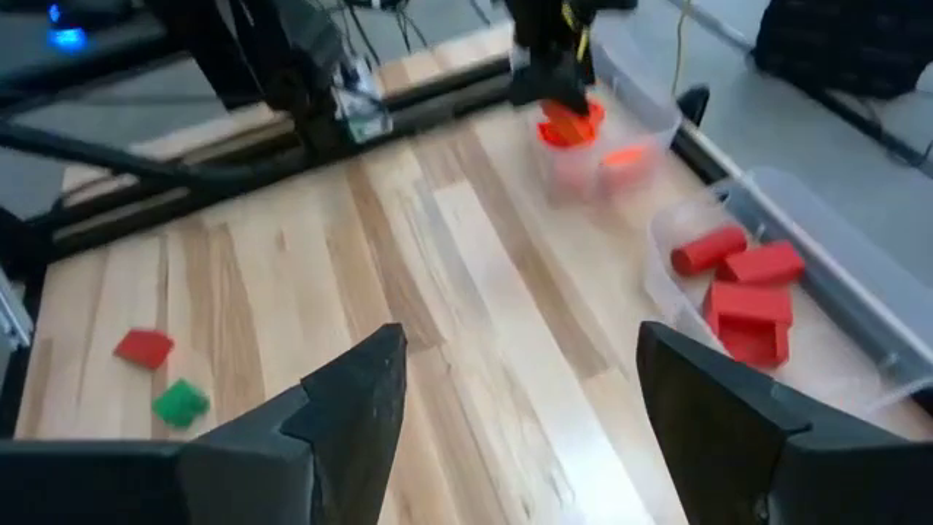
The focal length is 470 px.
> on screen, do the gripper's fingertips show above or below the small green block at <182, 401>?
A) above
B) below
A
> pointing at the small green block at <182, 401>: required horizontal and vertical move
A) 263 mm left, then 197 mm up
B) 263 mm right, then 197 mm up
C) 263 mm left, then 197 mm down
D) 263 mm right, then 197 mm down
C
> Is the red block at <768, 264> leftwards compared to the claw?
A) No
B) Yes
A
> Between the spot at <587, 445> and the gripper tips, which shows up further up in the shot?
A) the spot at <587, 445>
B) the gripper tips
B
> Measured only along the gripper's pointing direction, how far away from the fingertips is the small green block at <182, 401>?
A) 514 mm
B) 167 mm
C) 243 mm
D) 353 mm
C
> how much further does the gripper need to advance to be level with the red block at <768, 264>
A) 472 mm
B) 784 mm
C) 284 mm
C
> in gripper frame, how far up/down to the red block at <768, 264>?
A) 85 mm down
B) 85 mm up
A
